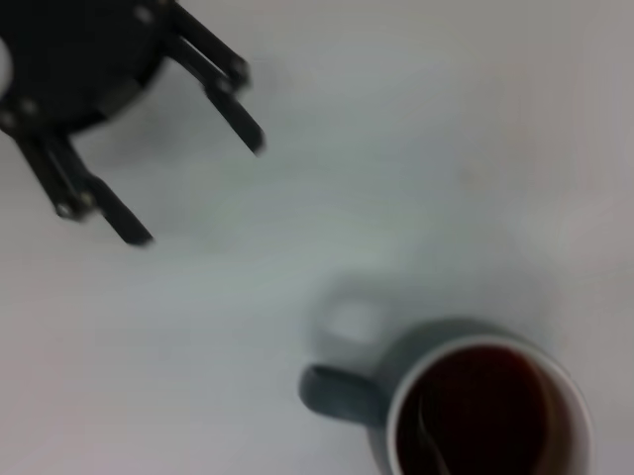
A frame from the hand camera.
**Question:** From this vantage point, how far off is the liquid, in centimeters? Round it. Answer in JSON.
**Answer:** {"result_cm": 30}

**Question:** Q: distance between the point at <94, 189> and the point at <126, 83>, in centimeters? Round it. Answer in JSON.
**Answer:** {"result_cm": 4}

